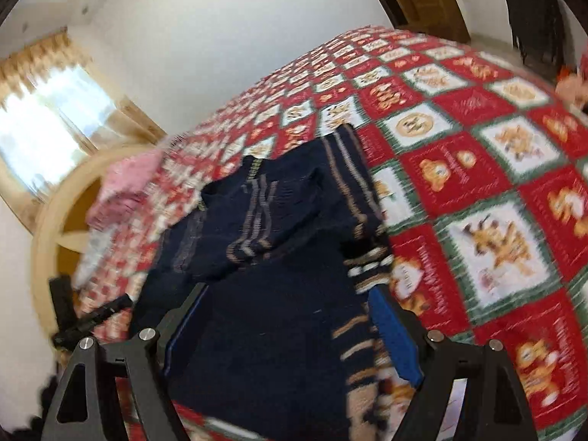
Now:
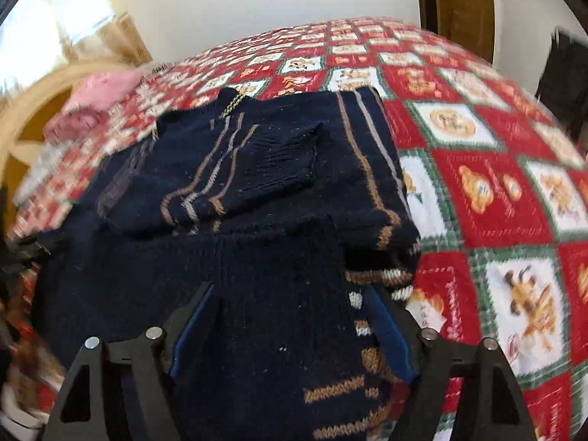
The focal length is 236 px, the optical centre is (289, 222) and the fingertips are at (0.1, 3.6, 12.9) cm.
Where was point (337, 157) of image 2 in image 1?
[330, 189]
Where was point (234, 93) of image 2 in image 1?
[252, 158]
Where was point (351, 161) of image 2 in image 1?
[337, 190]
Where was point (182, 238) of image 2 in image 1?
[248, 268]
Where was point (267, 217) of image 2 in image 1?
[294, 241]
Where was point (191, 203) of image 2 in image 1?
[248, 246]
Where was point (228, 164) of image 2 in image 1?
[264, 215]
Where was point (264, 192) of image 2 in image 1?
[292, 226]
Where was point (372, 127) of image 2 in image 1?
[348, 159]
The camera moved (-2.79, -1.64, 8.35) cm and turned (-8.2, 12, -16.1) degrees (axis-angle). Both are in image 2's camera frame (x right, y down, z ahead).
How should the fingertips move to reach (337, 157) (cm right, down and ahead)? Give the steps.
In image 1: (330, 189)
Lens distortion: small
Without the rotation = (330, 189) rotated by (8.2, -12, 16.1) degrees = (294, 161)
Parallax in x = 294 - 337 = -43 px
Pixels from centre = 294 - 289 = 5 px
Depth = (focal length * move right - pixels from centre * move ahead) / parallax = (236 * (-2.79) - 5 * 8.35) / (-43) = (-658.44 - 41.75) / (-43) = -700.19 / (-43) = 16.3 cm
Right of the camera: about 3.5 cm
Down from the camera: about -4.7 cm
From the fingertips = (right, down, depth) - fingertips = (3.5, -4.7, 16.3) - (0.1, 3.6, 12.9) = (3.4, -8.3, 3.4) cm
Would closing now pinch that exact spot? no
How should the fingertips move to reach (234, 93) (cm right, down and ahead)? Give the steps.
In image 1: (252, 158)
Lens distortion: too large to triangulate
Estimated depth: about 26.2 cm
Right of the camera: about -7.0 cm
Down from the camera: about -16.5 cm
From the fingertips = (right, down, depth) - fingertips = (-7.0, -16.5, 26.2) - (0.1, 3.6, 12.9) = (-7.1, -20.1, 13.3) cm
Would closing now pinch that exact spot? no
